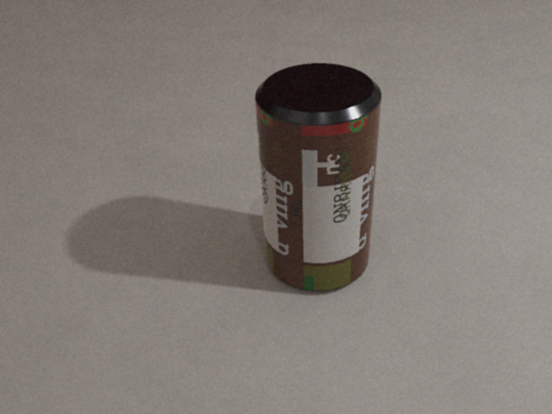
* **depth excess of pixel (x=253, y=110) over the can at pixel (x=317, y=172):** 24.4 centimeters.
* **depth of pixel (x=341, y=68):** 31.6 centimeters.
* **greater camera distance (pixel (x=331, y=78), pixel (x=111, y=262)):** Pixel (x=111, y=262).
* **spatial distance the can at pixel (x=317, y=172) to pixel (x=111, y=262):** 16.4 centimeters.
